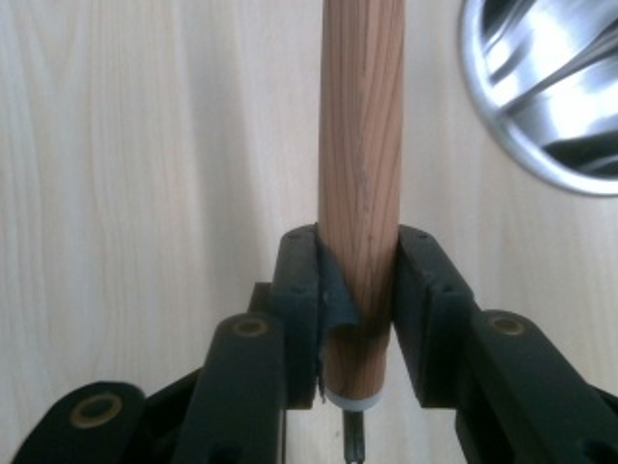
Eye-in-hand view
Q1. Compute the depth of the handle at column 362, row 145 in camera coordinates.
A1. 8.6 cm

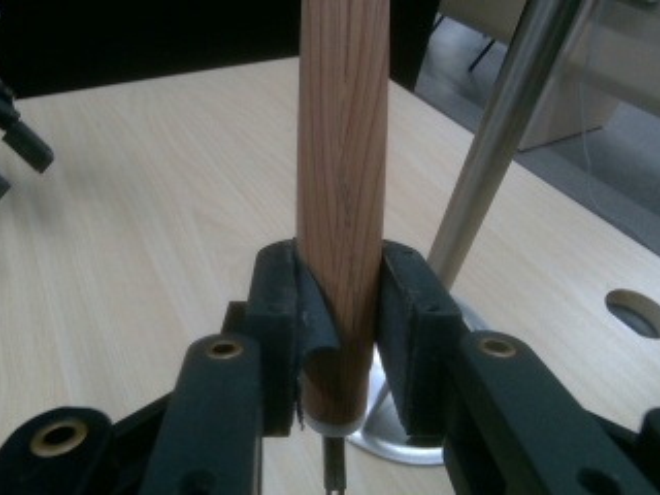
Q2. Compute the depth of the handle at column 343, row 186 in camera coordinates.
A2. 8.8 cm

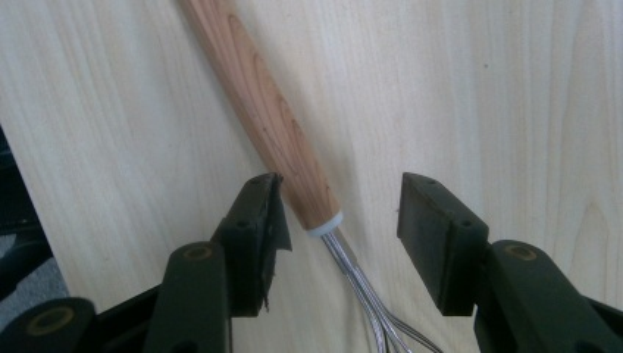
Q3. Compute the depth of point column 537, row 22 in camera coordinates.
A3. 13.4 cm

